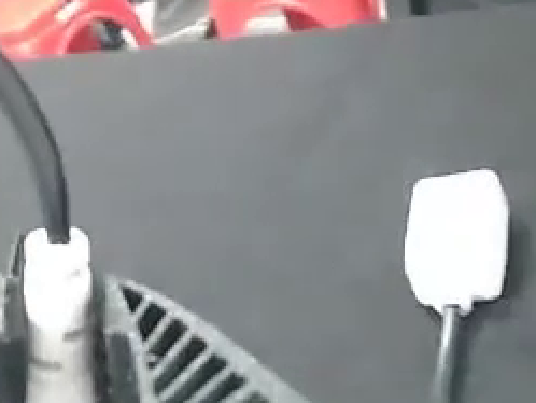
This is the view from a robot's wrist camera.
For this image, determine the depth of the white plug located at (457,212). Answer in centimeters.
35 cm
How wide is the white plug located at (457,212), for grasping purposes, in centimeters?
3 cm
